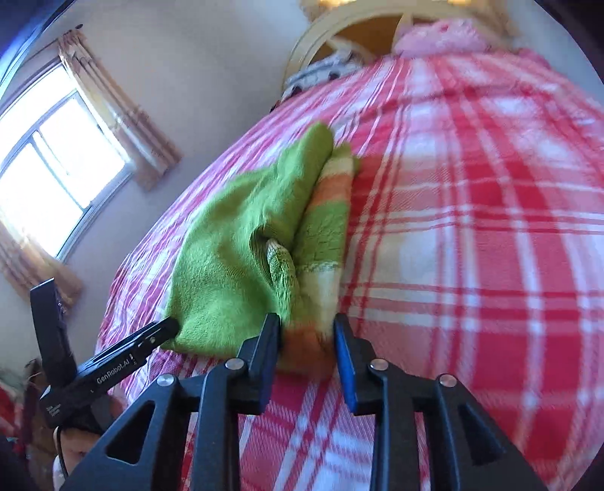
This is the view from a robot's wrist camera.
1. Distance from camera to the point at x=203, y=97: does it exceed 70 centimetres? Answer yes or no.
Yes.
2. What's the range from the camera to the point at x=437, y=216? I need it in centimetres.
Approx. 13.8 centimetres.
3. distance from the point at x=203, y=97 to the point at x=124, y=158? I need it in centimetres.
Approx. 90.9 centimetres.
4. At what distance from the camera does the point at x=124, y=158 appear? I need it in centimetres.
Approx. 115.1 centimetres.
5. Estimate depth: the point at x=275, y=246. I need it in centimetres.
Approx. 13.4 centimetres.
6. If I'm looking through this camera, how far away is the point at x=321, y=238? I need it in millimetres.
Approx. 138 millimetres.
